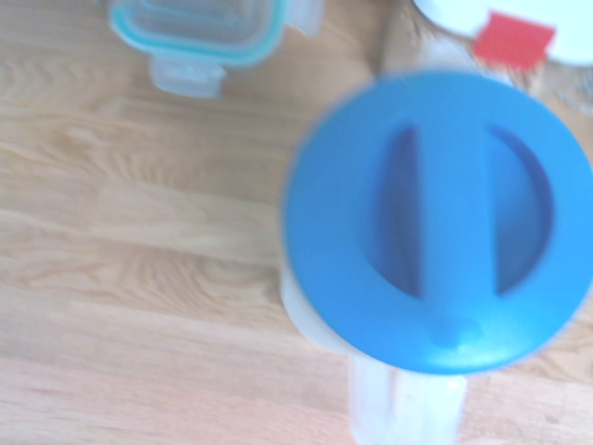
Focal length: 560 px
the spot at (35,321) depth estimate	43.0 centimetres
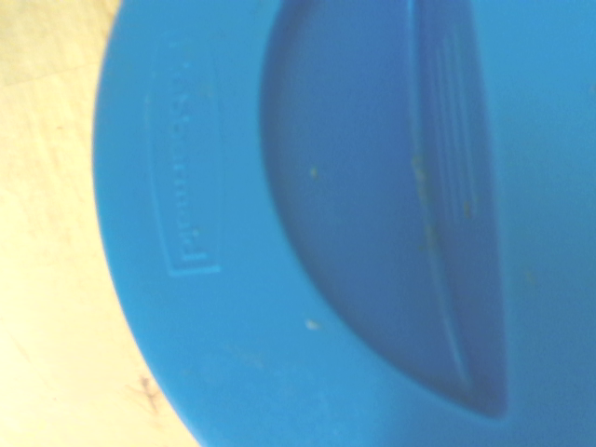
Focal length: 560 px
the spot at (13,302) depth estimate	36.9 centimetres
